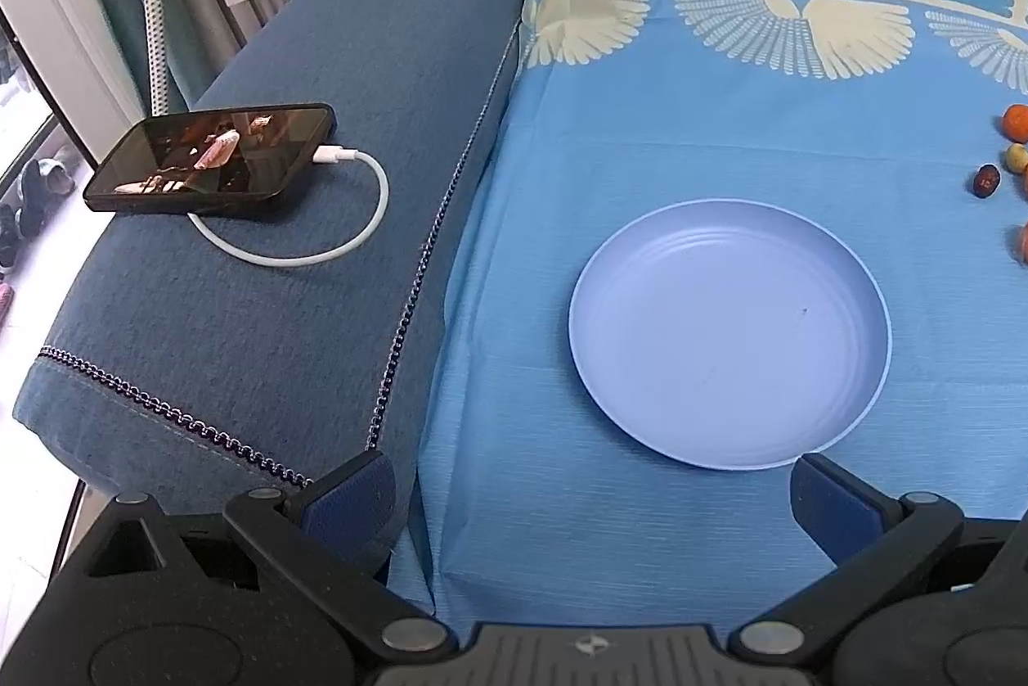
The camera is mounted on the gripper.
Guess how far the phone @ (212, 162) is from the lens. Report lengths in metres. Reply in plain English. Relative to the camera, the phone @ (212, 162) sits at a depth of 0.274 metres.
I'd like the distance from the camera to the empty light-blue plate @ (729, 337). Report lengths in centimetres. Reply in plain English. Along the camera's viewing axis, the empty light-blue plate @ (729, 337) is 38.0 centimetres out.
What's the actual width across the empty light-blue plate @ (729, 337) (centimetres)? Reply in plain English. The width of the empty light-blue plate @ (729, 337) is 20.2 centimetres.
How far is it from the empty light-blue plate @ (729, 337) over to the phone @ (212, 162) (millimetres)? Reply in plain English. The 3D distance between the empty light-blue plate @ (729, 337) and the phone @ (212, 162) comes to 325 millimetres.
